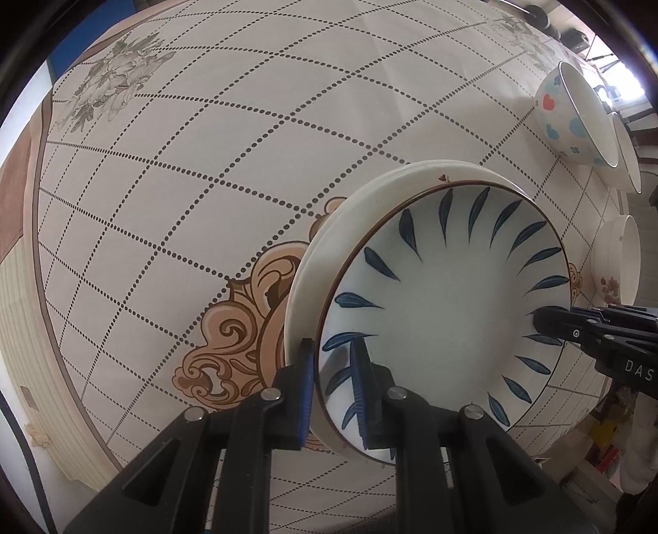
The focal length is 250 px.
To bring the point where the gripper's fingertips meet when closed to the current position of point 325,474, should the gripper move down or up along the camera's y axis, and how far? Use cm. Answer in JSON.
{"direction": "down", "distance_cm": 14.3}

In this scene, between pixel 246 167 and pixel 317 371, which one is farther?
pixel 246 167

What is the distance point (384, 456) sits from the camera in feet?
0.406

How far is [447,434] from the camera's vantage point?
62 millimetres

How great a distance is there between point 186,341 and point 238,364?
0.043m

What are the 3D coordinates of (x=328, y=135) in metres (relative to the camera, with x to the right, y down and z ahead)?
(-0.001, -0.093, 0.144)

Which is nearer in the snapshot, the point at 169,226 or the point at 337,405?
the point at 337,405

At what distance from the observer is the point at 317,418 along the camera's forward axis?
120 millimetres

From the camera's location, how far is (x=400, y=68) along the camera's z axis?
5.44 inches

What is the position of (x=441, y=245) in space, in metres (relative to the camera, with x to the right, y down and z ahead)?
(0.062, -0.019, 0.132)

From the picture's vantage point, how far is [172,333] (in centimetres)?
15.4

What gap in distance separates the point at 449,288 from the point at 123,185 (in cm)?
24.7

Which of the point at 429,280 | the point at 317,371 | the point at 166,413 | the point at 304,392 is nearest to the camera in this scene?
the point at 304,392

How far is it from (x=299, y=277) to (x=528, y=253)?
145 mm

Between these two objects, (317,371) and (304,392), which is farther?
(317,371)

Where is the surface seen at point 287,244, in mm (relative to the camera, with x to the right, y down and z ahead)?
(-26, -22, 152)

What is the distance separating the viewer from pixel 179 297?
5.95 inches

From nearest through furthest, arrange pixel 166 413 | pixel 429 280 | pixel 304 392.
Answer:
pixel 304 392, pixel 429 280, pixel 166 413

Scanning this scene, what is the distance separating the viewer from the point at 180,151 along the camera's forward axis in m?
0.137

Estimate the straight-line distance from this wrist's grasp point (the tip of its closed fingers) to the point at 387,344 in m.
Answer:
0.034

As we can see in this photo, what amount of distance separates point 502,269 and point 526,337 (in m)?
0.059

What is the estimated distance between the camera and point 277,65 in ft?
0.435

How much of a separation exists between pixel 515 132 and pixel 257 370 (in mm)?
291

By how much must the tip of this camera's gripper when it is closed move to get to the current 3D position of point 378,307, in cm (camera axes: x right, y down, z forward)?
(2.6, -2.0, 0.2)

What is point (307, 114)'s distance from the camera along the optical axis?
0.141 meters

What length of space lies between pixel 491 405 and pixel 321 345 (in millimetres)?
146

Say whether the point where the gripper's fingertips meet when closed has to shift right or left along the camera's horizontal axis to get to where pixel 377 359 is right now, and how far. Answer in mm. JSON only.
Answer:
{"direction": "right", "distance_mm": 28}
